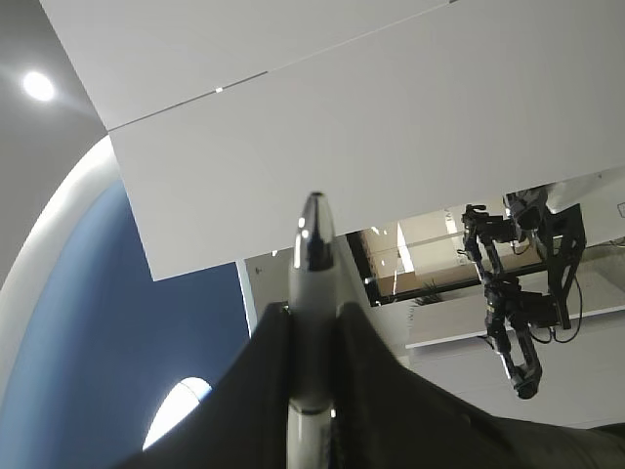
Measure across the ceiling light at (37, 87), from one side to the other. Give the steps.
True size ~ 16.2 cm
Edges: (29, 96), (48, 77)
Apparent size = sqrt((48 - 29)**2 + (96 - 77)**2) = 27 px
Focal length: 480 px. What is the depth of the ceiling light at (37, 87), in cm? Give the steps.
Distance = focal length * true size / apparent size = 480 * 16.2 / 27 = 288.0 cm
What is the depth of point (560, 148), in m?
1.029
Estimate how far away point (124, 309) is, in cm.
258.9
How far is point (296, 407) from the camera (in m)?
0.115
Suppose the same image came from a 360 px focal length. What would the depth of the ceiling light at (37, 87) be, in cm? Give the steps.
Distance = focal length * true size / apparent size = 360 * 16.2 / 27 = 216.0 cm
